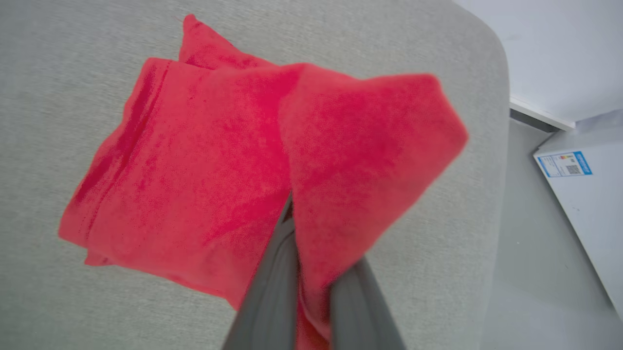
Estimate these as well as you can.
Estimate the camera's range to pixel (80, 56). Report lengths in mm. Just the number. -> 188
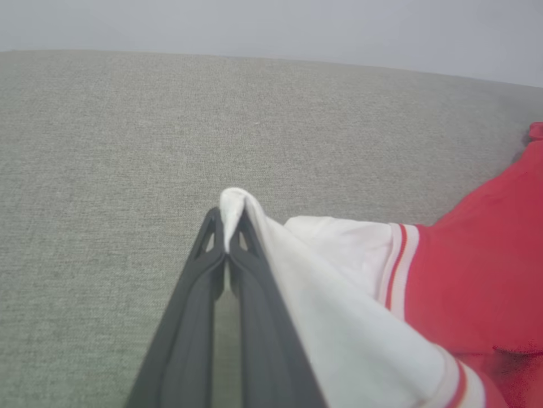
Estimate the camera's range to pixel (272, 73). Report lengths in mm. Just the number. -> 335
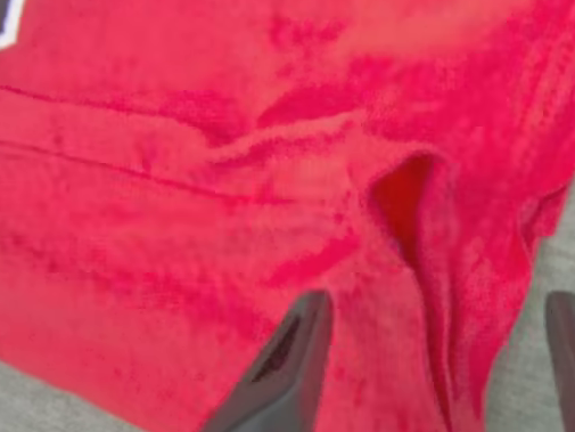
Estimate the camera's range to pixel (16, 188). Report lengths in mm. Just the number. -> 161
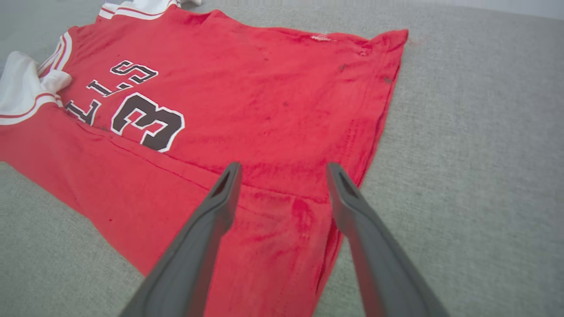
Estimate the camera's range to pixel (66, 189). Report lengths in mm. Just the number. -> 171
